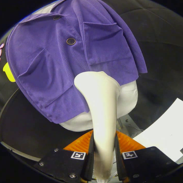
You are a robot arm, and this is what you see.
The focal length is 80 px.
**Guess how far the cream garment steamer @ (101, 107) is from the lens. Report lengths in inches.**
4.7 in

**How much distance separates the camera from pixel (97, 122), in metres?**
0.116 m

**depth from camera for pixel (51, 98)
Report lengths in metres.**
0.226 m

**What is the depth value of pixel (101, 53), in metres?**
0.186 m

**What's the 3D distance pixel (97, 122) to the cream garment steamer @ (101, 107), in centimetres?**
2.6 cm

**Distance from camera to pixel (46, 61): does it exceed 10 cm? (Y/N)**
Y

